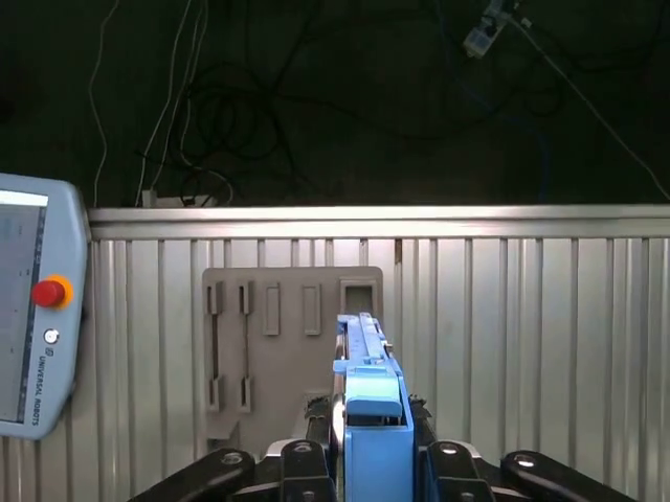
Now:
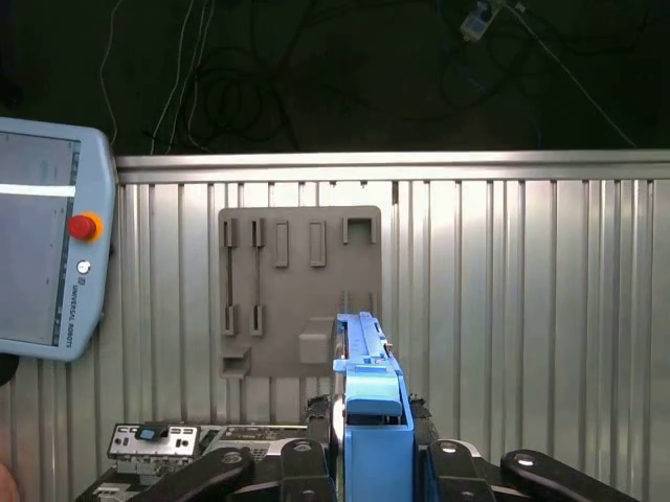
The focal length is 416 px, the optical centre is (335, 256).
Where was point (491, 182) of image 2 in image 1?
[505, 240]
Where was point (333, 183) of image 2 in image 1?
[330, 241]
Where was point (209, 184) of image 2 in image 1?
[193, 241]
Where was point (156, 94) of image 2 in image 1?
[147, 111]
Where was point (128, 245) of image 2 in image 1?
[103, 307]
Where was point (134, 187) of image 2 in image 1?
[109, 243]
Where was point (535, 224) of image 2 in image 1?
[554, 288]
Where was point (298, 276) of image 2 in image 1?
[291, 346]
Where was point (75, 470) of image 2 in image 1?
out of view
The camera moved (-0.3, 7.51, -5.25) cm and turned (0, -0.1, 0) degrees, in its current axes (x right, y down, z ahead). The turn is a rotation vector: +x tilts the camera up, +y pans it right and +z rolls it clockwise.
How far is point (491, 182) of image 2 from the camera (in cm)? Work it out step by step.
In image 1: (505, 240)
Lens distortion: small
With the camera's turn undone = (505, 240) rotated by (0, 0.1, 0) degrees = (506, 240)
Shift in y = 240 - 182 = 58 px
Pixels from centre = 240 - 256 = -16 px
Depth = (focal length × move down - pixels from centre × move ahead) / shift = (416 × 7.51 - (-16) × (-5.25)) / 58 = (3124.16 - 84) / 58 = 3040.16 / 58 = 52.4 cm
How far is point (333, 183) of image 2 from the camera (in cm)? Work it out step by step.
In image 1: (330, 241)
Lens distortion: small
With the camera's turn undone = (330, 241) rotated by (0, 0.1, 0) degrees = (331, 241)
Shift in y = 241 - 183 = 58 px
Pixels from centre = 241 - 256 = -15 px
Depth = (focal length × move down - pixels from centre × move ahead) / shift = (416 × 7.51 - (-15) × (-5.25)) / 58 = (3124.16 - 78.75) / 58 = 3045.41 / 58 = 52.5 cm
